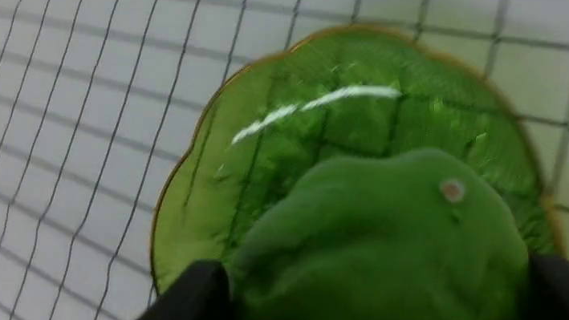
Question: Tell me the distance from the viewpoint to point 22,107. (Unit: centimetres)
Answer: 64.0 cm

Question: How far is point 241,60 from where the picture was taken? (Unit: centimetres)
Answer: 48.9 cm

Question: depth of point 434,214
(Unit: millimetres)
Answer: 106 mm

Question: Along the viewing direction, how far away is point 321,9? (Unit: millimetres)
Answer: 454 mm

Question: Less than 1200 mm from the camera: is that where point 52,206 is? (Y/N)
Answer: Y

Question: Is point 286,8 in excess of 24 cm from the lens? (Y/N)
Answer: Y

